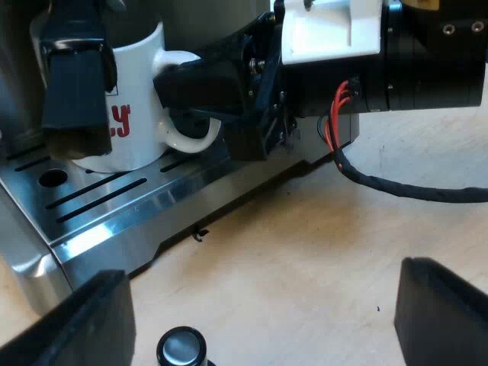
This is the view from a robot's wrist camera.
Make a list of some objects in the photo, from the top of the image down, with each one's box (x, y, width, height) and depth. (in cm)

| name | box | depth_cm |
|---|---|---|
| silver espresso machine | [0, 0, 327, 314] | 29.5 |
| black cylindrical object | [285, 0, 203, 117] | 22.9 |
| black cylindrical object | [156, 326, 59, 40] | 23.0 |

